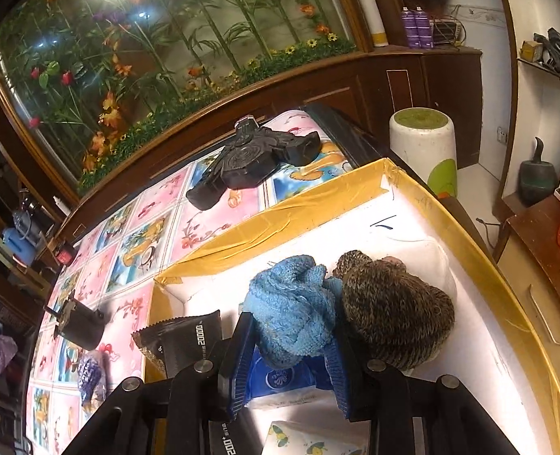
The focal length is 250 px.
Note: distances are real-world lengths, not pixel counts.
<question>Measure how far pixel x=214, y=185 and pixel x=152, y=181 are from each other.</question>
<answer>Approx. 11.5 inches.</answer>
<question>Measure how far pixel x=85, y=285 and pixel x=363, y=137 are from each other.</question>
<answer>Approx. 20.6 inches.</answer>
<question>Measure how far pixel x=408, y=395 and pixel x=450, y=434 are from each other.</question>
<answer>Approx. 0.8 inches.</answer>
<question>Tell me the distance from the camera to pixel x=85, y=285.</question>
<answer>Approx. 13.9 inches.</answer>
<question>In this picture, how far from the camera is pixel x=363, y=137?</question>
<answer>Approx. 12.7 inches.</answer>
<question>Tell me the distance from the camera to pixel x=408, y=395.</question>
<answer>Approx. 2.1 inches.</answer>
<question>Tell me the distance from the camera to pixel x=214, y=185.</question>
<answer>Approx. 13.3 inches.</answer>
